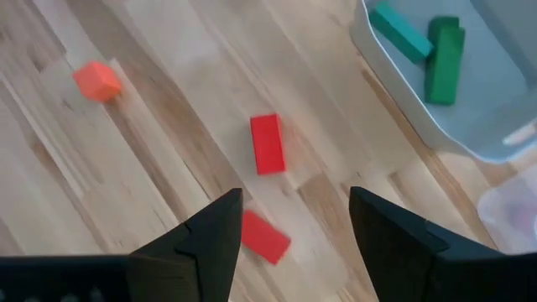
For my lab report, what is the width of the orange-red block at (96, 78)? 1.6 in
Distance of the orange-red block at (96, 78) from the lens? 11.5 in
